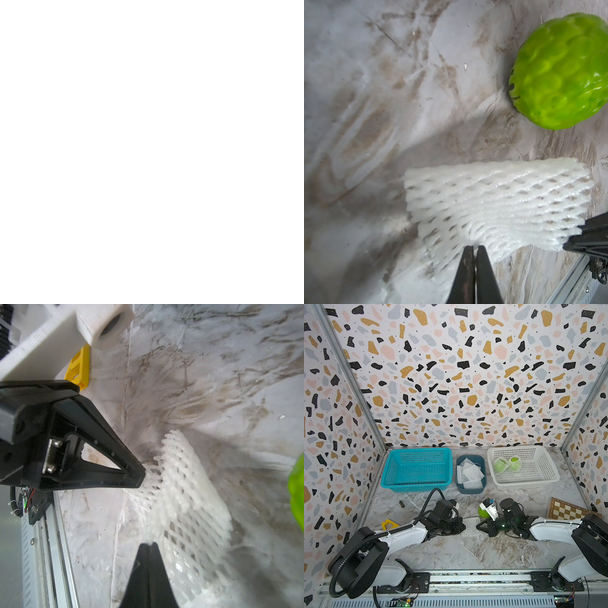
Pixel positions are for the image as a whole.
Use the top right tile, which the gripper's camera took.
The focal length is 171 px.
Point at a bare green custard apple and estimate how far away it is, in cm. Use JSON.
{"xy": [566, 71], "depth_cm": 10.3}
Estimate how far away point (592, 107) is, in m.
0.116
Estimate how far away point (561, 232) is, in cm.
10.3
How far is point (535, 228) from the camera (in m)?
0.105
